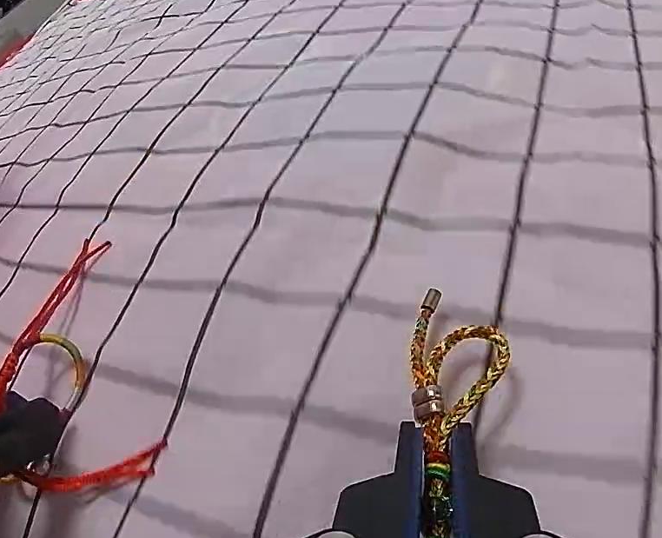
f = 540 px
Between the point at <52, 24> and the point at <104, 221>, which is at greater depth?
The point at <52, 24> is more distant.
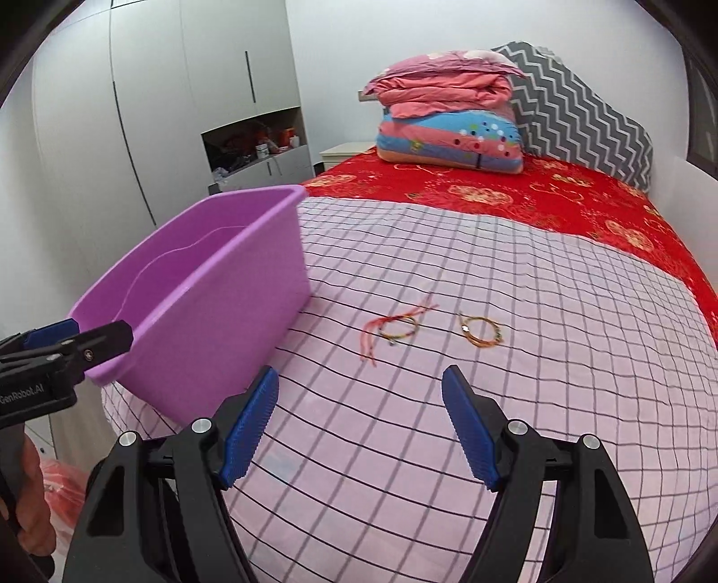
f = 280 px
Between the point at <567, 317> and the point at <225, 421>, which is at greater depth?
The point at <567, 317> is more distant.
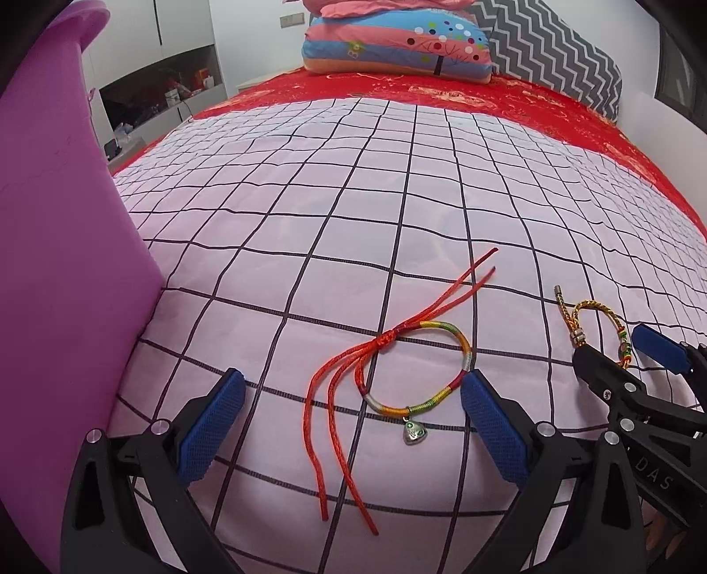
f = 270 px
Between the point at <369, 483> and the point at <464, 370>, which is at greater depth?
The point at <464, 370> is more distant.
